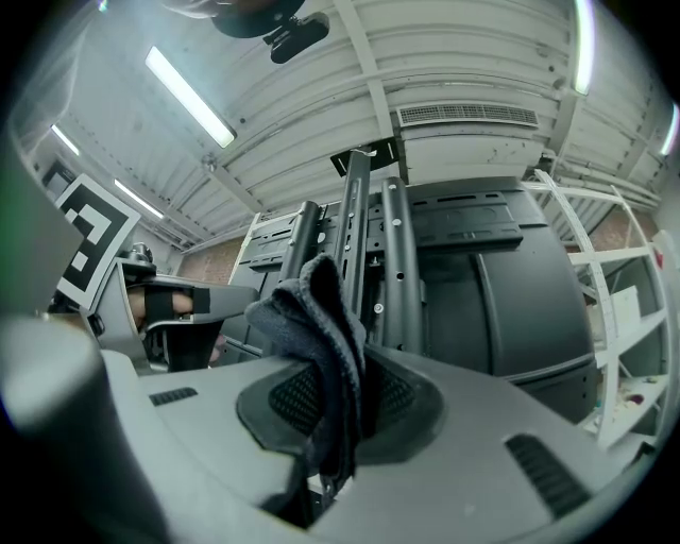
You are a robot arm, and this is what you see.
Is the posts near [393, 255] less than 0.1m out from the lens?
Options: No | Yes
No
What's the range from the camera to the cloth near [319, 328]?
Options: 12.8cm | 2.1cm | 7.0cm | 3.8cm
7.0cm
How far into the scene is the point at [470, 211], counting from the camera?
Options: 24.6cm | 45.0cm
24.6cm
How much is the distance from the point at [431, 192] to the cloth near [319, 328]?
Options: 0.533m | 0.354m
0.533m
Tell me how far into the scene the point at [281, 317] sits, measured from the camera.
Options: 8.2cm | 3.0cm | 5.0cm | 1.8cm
8.2cm
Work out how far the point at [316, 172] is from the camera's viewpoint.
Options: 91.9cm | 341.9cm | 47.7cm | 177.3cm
177.3cm
